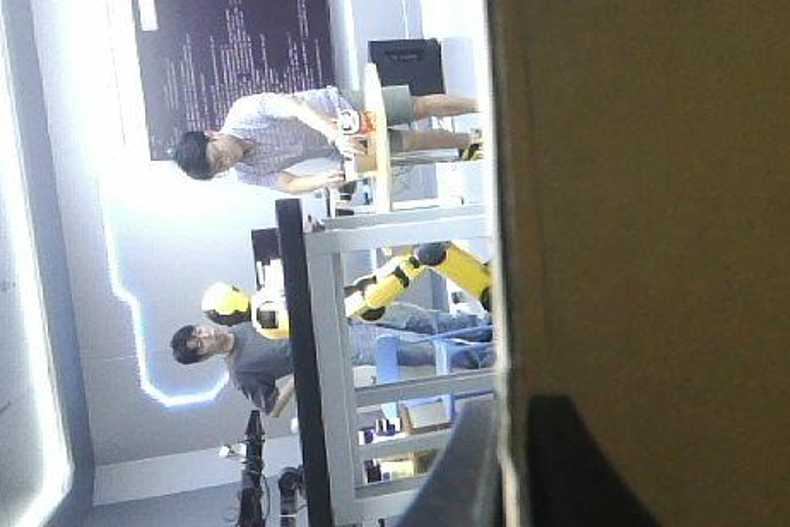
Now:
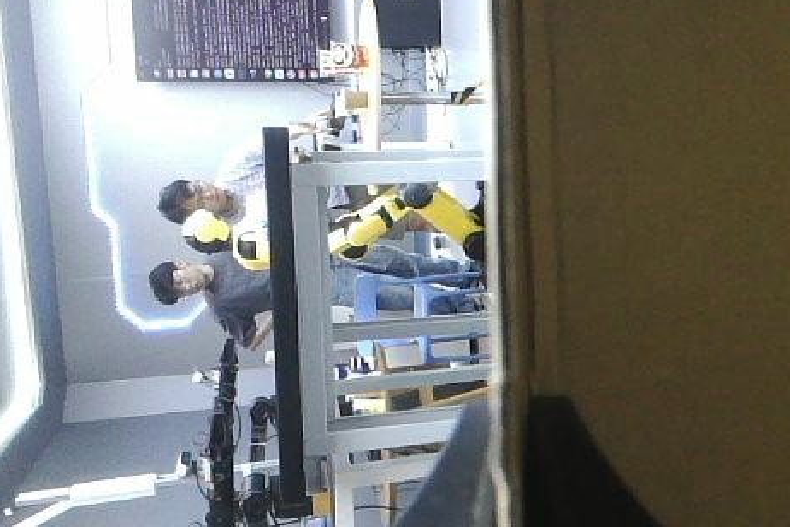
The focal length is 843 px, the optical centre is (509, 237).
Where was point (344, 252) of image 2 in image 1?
[363, 315]
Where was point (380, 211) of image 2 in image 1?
[395, 271]
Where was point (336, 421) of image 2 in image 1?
[364, 487]
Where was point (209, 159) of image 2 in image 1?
[225, 235]
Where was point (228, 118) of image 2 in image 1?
[241, 193]
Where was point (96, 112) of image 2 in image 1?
[113, 194]
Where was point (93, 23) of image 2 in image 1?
[106, 108]
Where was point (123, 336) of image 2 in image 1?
[150, 414]
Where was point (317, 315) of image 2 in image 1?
[338, 377]
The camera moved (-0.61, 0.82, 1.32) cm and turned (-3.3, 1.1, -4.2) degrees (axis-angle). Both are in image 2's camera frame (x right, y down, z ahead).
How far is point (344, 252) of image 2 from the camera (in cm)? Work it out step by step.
Match in image 1: (363, 315)
Lens distortion: small
Without the rotation = (363, 315) rotated by (3.3, -1.1, 4.2) degrees = (343, 255)
Disparity in y = 255 - 252 = 3 px, too small to triangulate
Estimated depth ≈ 315.6 cm
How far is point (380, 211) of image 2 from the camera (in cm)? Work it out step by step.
Match in image 1: (395, 271)
Lens distortion: small
Without the rotation = (395, 271) rotated by (3.3, -1.1, 4.2) degrees = (378, 213)
Disparity in x = 378 - 380 = -2 px, too small to triangulate
Estimated depth ≈ 317.4 cm
